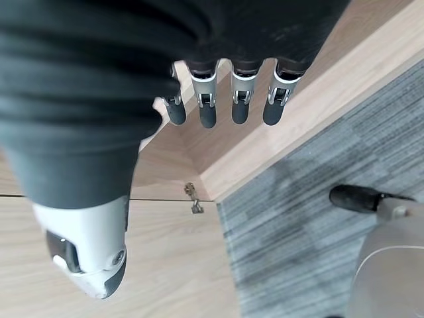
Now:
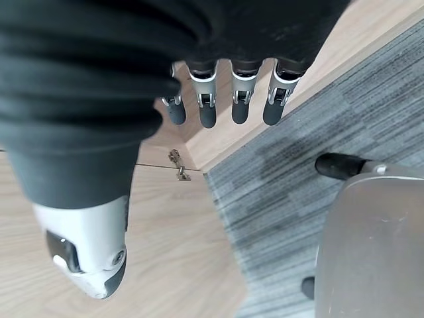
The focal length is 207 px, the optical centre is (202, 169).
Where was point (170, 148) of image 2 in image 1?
[186, 181]
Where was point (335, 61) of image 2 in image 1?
[342, 98]
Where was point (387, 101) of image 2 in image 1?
[399, 133]
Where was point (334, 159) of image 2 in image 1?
[349, 192]
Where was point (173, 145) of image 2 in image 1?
[189, 178]
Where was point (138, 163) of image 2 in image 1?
[154, 198]
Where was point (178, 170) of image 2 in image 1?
[192, 203]
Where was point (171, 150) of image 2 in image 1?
[187, 183]
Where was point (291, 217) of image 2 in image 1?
[308, 251]
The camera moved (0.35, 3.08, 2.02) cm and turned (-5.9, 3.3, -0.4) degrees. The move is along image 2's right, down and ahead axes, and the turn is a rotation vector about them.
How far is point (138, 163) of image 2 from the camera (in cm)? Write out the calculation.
In image 1: (154, 198)
Lens distortion: small
With the camera's turn undone = (154, 198) rotated by (5.9, -3.3, 0.4) degrees = (142, 176)
Disparity in y = 176 - 163 = 13 px
Pixels from centre = 176 - 169 = 7 px
Depth = (focal length * move down - pixels from centre * move ahead) / disparity = (207 * 3.08 - 7 * 2.02) / 13 = (637.56 - 14.14) / 13 = 623.42 / 13 = 48.0 cm
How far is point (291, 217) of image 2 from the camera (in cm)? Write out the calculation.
In image 1: (308, 251)
Lens distortion: small
With the camera's turn undone = (308, 251) rotated by (5.9, -3.3, 0.4) degrees = (290, 226)
Disparity in y = 226 - 217 = 9 px, too small to triangulate
Depth by eye ≈ 60.7 cm
